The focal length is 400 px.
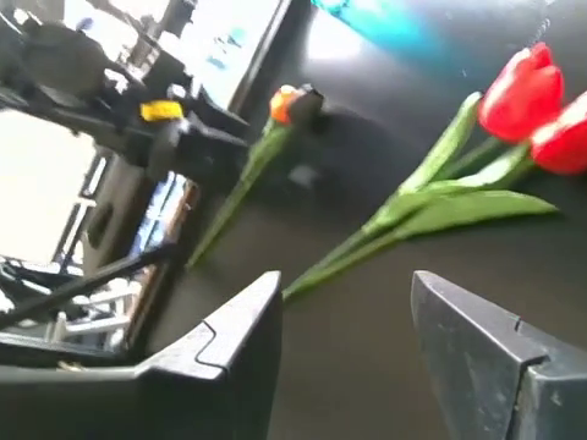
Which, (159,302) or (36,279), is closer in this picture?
(159,302)

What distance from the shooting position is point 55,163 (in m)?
2.950

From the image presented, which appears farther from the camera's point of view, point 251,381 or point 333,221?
point 333,221

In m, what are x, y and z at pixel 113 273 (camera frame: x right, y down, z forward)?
(-0.276, 0.082, 0.627)

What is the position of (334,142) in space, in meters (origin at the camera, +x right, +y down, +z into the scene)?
(0.041, -0.077, 0.394)

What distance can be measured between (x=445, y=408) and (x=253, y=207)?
0.430 metres

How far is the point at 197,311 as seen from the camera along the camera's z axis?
53.6cm

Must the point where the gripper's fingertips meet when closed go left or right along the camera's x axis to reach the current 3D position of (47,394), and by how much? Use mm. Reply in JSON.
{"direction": "left", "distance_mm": 39}

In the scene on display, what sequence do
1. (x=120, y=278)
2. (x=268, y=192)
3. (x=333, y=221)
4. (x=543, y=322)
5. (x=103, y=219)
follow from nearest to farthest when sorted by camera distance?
(x=543, y=322) < (x=333, y=221) < (x=268, y=192) < (x=120, y=278) < (x=103, y=219)

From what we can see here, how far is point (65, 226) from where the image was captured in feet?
10.102

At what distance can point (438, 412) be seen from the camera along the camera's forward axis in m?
0.210

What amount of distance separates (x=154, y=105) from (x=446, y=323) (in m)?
0.421

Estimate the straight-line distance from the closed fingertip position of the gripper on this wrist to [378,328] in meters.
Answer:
0.170

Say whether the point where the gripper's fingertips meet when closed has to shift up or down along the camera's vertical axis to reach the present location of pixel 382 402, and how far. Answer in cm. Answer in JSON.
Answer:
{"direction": "down", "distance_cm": 9.5}

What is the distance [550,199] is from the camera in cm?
19.7

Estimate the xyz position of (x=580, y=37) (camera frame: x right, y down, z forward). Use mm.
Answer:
(162, -103, 213)

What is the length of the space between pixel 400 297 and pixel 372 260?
0.041m

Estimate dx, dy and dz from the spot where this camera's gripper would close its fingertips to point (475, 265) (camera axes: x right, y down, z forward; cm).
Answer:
(8.6, 0.8, 11.2)

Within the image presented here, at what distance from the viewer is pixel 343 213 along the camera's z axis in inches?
13.46

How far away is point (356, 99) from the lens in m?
0.389

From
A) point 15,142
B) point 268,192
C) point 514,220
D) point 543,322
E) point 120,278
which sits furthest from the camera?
point 15,142

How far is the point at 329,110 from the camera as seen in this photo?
0.426 m

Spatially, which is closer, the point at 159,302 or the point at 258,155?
the point at 258,155

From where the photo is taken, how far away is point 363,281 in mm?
292

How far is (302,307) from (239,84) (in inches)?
18.21

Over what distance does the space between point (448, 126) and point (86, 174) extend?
3.242 metres

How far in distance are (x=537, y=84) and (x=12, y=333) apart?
2.583ft
